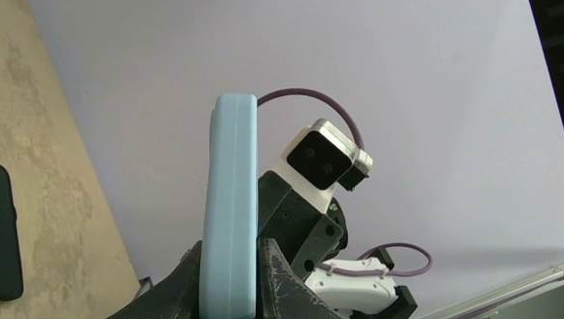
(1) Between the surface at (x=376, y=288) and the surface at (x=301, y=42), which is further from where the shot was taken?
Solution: the surface at (x=301, y=42)
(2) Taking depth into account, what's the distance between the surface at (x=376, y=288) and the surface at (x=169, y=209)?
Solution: ~450 millimeters
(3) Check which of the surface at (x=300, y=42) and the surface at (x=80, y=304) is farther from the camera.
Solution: the surface at (x=300, y=42)
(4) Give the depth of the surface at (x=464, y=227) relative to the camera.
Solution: ~880 millimeters
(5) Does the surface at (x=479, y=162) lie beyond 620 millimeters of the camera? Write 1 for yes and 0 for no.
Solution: 1
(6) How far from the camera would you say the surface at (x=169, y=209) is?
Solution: ~815 millimeters
